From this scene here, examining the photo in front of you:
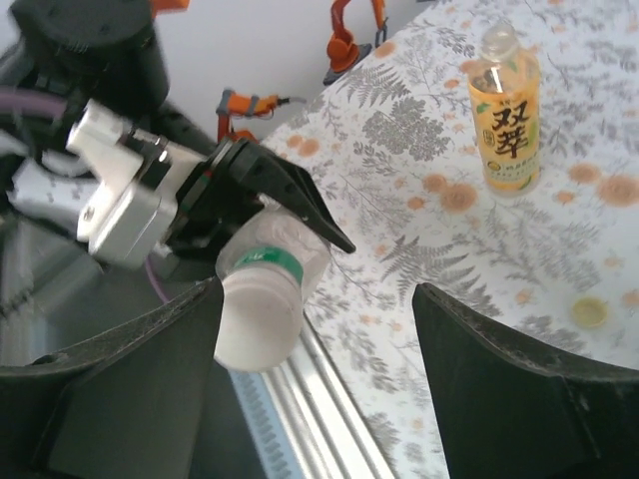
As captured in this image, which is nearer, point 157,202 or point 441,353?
point 441,353

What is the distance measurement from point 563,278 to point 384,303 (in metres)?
0.20

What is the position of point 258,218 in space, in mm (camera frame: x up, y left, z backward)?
(12, 39, -242)

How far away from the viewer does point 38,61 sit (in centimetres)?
21.8

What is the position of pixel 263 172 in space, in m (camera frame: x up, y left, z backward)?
(0.039, 0.035, -0.235)

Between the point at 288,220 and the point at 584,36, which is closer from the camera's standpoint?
the point at 288,220

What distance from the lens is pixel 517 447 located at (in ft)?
0.23

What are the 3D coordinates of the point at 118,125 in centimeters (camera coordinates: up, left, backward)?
(4.9, 8.9, -17.0)

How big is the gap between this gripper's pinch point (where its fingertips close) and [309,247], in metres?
0.08

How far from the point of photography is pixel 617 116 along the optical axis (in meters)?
0.47

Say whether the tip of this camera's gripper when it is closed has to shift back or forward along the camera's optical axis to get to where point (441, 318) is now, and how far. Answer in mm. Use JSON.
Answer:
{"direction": "back", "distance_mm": 36}

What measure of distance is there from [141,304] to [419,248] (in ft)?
1.59

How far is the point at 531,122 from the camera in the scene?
1.264 feet

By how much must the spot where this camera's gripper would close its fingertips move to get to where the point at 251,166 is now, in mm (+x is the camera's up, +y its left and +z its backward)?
(60, 39, -76)

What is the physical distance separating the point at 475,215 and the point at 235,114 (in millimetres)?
502

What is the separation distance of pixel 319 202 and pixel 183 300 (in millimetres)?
187

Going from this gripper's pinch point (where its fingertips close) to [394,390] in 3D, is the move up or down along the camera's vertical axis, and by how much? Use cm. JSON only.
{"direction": "down", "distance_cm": 15.1}

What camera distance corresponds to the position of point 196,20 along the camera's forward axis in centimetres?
62.6

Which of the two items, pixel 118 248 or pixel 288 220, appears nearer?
pixel 118 248

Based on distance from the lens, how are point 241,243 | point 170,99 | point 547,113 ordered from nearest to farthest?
1. point 241,243
2. point 547,113
3. point 170,99

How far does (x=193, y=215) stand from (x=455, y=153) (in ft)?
1.38

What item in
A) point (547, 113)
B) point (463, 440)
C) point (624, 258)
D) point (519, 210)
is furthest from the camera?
point (547, 113)

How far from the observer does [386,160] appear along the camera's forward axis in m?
0.60

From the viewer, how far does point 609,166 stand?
0.45 m

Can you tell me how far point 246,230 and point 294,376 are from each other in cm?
31.7

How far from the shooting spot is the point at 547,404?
0.199ft

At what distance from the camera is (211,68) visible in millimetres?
688
